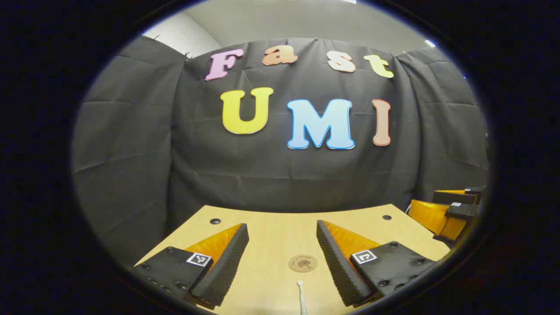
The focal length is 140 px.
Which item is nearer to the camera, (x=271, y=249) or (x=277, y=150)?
(x=271, y=249)

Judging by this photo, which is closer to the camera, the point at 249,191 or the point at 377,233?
the point at 377,233

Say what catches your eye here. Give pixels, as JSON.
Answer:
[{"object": "thin white toothbrush", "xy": [301, 298]}]

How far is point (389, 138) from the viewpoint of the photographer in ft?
2.345

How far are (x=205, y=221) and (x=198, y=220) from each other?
0.120 feet

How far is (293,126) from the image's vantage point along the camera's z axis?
82.6 cm

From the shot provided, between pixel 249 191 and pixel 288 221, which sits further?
pixel 249 191

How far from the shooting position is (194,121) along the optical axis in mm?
856

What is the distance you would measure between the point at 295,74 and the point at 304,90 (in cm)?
15.4

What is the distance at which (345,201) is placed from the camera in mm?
792

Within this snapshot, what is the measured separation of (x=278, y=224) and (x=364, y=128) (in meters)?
0.781

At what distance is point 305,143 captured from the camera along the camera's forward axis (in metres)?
0.805

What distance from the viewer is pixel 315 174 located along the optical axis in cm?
82.3

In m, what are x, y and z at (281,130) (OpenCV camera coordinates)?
(0.009, -0.189, 0.841)

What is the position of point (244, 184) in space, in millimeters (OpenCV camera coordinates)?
(-217, 192, 839)

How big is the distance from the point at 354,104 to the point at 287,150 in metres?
0.544

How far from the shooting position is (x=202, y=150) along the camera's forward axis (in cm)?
84.9

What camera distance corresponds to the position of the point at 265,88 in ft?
2.680
